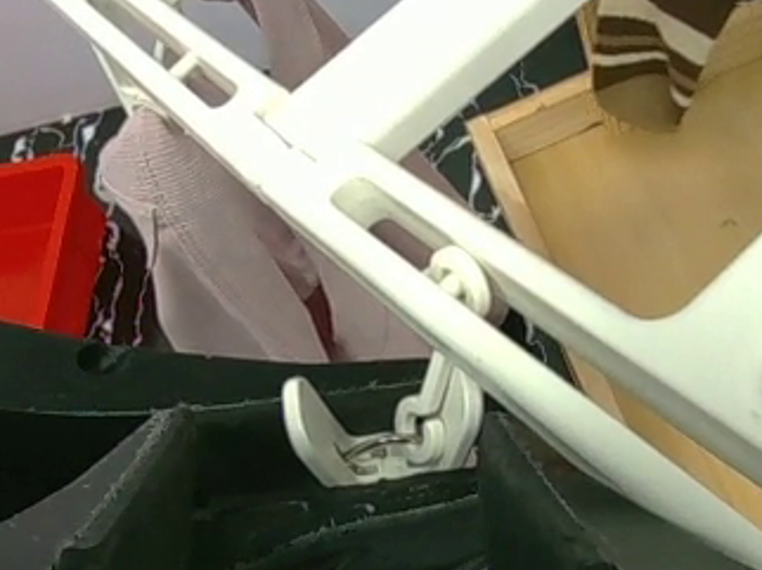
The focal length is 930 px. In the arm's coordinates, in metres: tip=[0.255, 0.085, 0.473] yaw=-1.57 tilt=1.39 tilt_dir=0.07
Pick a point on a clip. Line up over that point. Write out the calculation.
Clip: pixel (457, 417)
Where the gripper would land: (369, 470)
Gap right in the image ≈ 0.017 m
Gap up in the image ≈ 0.007 m
Image right, in the arm's axes = (cos(yaw), sin(yaw)) = (cos(-1.57), sin(-1.57)) = (0.001, -1.000)
Image up, in the arm's axes = (-sin(yaw), cos(yaw)) = (1.000, 0.001)
Move = gap right · image right + gap up · image up = 0.017 · (0.001, -1.000) + 0.007 · (1.000, 0.001) = (0.007, -0.017) m
New position = tip + move = (0.255, 0.085) + (0.007, -0.017) = (0.262, 0.068) m
Length of the move = √(0.007² + (-0.017)²) = 0.018 m
Lined up already (within 0.02 m)? 0.018 < 0.02, so yes
